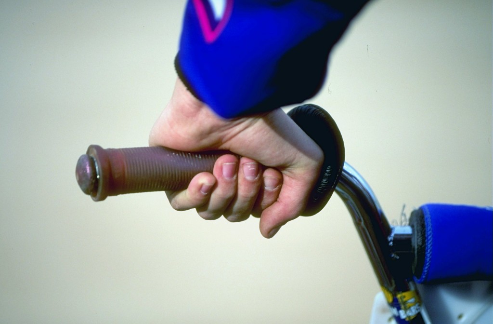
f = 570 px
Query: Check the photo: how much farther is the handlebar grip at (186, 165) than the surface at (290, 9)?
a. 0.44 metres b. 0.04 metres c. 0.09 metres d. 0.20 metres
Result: c
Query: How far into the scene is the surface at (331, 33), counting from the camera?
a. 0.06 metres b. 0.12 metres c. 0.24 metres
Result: c
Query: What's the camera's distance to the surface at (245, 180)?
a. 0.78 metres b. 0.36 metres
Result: b
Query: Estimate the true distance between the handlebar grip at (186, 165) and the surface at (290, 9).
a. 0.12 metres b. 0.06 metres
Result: a
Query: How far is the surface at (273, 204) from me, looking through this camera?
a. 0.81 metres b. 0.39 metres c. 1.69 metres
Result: b
